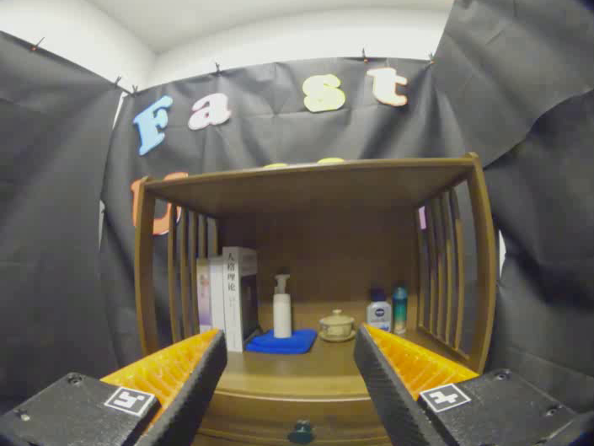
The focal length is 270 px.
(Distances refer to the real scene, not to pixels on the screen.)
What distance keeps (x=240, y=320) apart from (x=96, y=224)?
0.944 meters

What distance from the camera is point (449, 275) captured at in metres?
0.445

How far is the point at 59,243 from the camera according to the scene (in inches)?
30.50

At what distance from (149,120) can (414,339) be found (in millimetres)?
1557

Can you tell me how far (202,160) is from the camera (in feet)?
3.649

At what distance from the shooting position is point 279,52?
63.98 inches

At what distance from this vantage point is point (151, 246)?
1.369ft

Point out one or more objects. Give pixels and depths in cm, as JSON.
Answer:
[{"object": "small lidded ceramic cup", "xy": [338, 325], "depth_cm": 58.3}, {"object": "slatted side rail", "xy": [444, 271], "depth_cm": 48.5}, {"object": "drawer", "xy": [291, 415], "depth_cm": 29.9}, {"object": "countertop", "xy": [299, 375], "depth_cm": 40.2}, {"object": "blue cloth", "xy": [281, 341], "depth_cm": 55.1}, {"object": "white pump bottle", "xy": [283, 305], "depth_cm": 63.4}]

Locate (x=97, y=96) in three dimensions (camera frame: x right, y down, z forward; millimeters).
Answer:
(-1073, -789, 995)

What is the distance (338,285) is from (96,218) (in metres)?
1.092

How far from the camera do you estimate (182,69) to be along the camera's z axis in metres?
1.772

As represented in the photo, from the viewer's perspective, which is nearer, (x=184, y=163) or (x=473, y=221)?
(x=473, y=221)

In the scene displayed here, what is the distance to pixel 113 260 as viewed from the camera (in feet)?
3.354

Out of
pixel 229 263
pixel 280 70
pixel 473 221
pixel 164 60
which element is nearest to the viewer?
pixel 473 221

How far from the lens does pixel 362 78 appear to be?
1154mm

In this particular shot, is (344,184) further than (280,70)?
No

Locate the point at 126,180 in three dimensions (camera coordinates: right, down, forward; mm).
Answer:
(-803, -230, 1088)

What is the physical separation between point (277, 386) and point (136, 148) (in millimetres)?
1341
